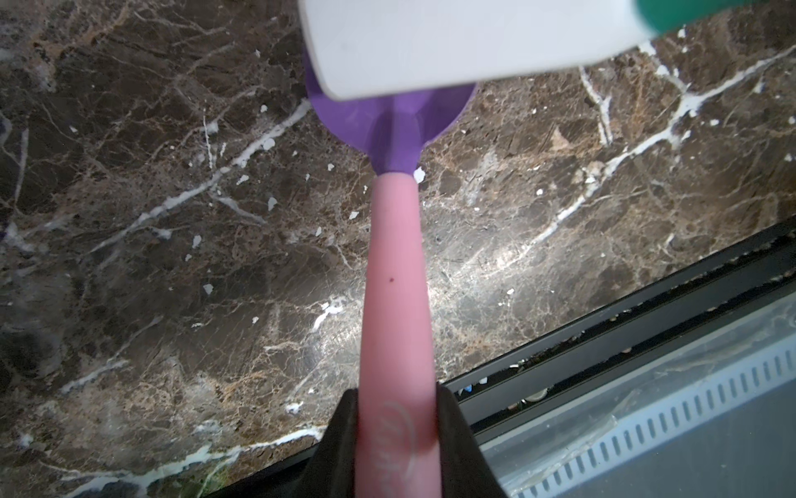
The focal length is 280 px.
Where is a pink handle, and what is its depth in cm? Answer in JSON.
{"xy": [396, 467], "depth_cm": 6.9}
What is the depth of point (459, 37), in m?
0.073
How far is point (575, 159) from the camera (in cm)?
20.3
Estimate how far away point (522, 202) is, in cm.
20.3
